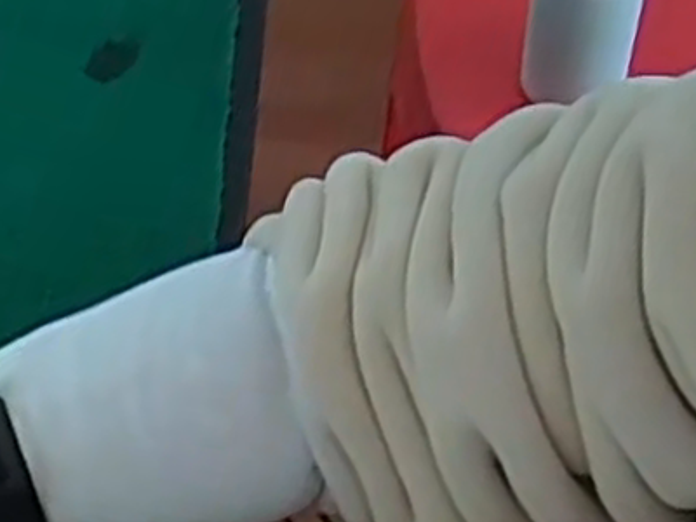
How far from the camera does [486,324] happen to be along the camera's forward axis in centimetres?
33.8

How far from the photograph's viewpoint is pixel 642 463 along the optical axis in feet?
1.074

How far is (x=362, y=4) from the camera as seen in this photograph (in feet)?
5.320

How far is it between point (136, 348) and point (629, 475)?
15.1 centimetres

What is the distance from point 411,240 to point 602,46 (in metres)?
0.537

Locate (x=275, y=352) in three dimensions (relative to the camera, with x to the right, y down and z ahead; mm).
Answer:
(-22, 28, 387)

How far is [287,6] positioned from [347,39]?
0.299ft

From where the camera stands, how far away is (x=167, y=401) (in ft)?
1.254

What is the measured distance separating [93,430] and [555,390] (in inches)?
5.40

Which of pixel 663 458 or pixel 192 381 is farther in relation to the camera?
pixel 192 381

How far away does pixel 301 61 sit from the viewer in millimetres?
1529

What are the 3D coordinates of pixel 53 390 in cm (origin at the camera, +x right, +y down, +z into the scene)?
(-8.7, 3.8, 37.4)

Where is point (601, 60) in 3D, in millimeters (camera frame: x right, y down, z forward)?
(172, -136, 876)

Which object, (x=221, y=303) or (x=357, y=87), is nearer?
(x=221, y=303)

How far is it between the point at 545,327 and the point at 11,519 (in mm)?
162

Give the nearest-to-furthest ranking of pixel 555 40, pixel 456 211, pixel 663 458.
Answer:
pixel 663 458 → pixel 456 211 → pixel 555 40

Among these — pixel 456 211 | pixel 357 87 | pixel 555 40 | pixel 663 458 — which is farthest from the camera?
pixel 357 87

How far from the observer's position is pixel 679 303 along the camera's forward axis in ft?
1.004

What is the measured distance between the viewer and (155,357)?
1.260ft

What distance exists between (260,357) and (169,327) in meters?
0.030

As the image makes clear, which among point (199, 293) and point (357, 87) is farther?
point (357, 87)

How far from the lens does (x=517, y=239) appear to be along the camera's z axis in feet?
1.132

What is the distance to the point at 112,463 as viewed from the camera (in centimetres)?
37.9
